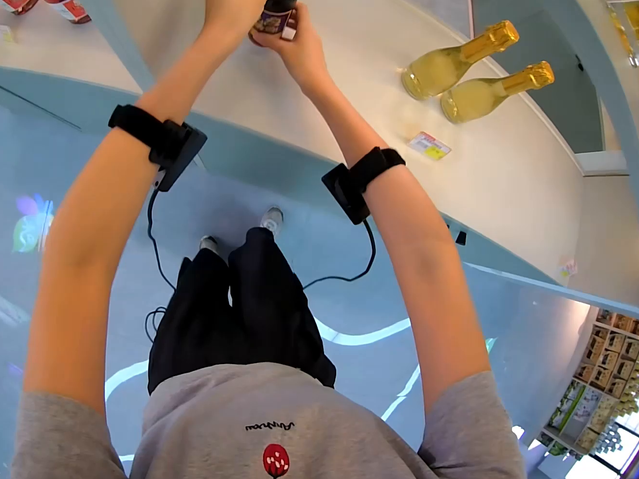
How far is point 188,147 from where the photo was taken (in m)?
0.250

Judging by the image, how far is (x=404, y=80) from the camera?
44.1 centimetres

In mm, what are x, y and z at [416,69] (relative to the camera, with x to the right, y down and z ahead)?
(174, -271, 415)

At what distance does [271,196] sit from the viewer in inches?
52.04

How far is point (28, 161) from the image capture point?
1.772 ft

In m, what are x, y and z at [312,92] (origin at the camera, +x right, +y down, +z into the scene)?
(-0.002, -0.161, 0.302)

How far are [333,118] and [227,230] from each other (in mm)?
1071

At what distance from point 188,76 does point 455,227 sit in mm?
598

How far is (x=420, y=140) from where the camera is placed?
0.441 meters

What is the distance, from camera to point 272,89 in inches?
15.03

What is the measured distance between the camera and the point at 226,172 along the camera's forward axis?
48.04 inches

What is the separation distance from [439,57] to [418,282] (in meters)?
0.341

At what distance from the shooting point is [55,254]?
0.476 ft

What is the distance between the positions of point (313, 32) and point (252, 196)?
1.046m

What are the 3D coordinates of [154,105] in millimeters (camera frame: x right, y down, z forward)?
(-117, -98, 176)

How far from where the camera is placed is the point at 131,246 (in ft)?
3.972
